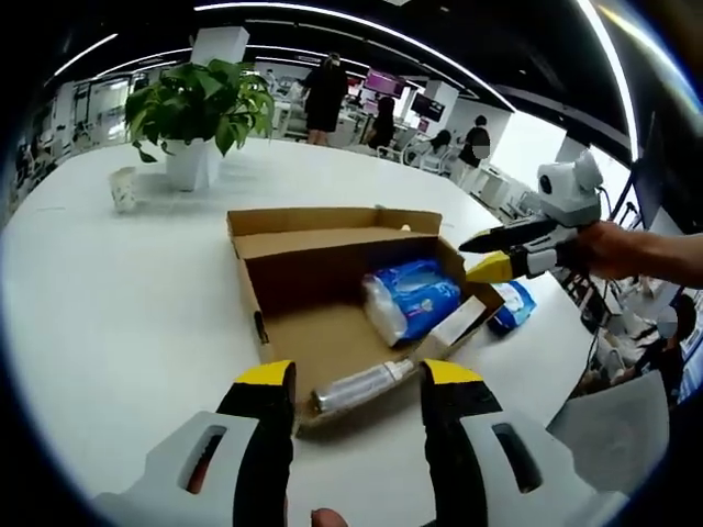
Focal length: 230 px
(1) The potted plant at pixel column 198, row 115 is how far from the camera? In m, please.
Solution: 0.280
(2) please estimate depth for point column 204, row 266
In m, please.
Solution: 0.278
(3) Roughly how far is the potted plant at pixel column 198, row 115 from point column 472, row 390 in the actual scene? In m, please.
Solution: 0.507
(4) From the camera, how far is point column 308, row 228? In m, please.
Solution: 0.387
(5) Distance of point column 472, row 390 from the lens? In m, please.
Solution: 0.075
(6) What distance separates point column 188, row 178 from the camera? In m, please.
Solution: 0.383
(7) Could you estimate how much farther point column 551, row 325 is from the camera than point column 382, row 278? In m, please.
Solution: 0.128
